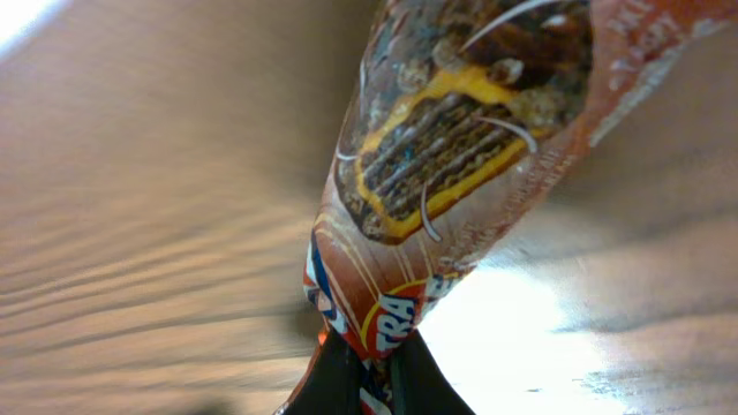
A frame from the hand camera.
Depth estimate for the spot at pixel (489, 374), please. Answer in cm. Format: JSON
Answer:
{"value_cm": 12}
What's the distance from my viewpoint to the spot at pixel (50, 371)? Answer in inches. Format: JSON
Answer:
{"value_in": 7}
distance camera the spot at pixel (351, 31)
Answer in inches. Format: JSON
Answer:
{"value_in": 4}
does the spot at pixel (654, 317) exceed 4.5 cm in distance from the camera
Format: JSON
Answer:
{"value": true}
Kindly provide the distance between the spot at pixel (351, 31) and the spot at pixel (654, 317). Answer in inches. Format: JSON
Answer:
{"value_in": 5}
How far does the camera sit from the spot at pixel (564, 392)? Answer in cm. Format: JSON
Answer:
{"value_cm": 12}
